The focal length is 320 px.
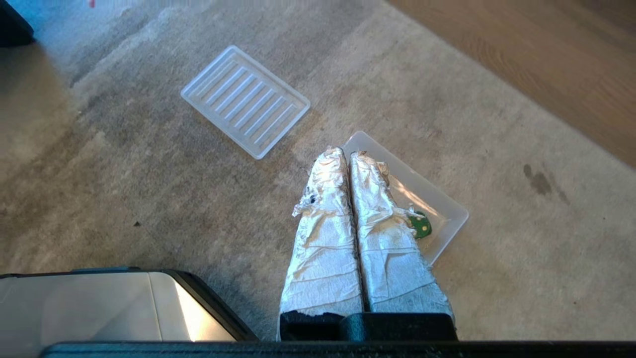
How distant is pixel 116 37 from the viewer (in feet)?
2.751

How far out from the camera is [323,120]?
0.733 metres

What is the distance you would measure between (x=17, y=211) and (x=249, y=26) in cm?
69.1

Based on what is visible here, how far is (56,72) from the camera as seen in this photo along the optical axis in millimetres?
817

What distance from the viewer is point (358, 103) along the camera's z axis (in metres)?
0.741

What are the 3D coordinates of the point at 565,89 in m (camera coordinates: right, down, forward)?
(0.577, -0.213, 0.731)

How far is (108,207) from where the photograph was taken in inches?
27.75

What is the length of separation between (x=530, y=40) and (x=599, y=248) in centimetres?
50.4

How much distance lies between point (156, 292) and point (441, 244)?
1.553ft

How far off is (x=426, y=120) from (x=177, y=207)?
586 millimetres

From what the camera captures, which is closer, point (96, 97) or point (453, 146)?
point (453, 146)

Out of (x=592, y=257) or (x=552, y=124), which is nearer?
(x=592, y=257)

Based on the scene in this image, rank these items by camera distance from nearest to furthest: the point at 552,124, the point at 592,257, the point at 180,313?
1. the point at 180,313
2. the point at 592,257
3. the point at 552,124

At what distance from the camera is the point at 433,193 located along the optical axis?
0.629m

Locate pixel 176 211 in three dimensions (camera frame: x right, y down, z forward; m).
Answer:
(-0.306, 0.065, 0.693)

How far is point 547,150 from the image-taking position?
68.6cm

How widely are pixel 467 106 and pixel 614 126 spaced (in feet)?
1.070

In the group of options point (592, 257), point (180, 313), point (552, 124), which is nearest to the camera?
point (180, 313)

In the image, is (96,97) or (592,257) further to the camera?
(96,97)

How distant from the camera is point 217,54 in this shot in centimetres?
80.3

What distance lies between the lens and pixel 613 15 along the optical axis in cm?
78.1

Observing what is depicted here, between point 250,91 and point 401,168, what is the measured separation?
1.303 feet

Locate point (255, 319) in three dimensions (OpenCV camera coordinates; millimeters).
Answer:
(-122, 271, 623)
